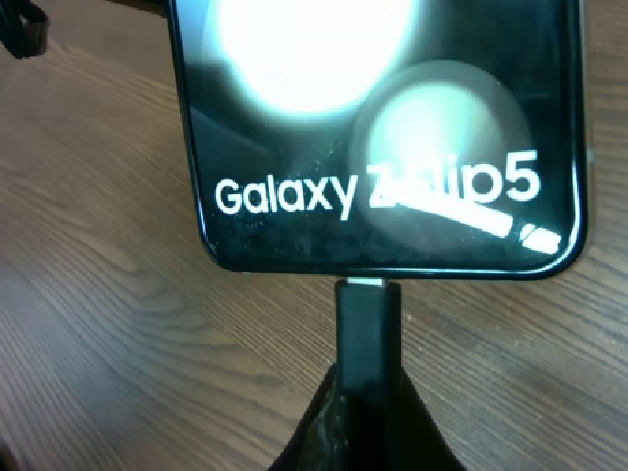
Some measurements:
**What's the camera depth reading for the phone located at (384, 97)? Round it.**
From where the picture was taken, the phone located at (384, 97) is about 7 cm away.

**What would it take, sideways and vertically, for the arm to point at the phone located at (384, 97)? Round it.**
Before approaching the phone located at (384, 97), the arm must first move 0 cm to the right and 6 cm up.

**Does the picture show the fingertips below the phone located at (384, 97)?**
Yes.

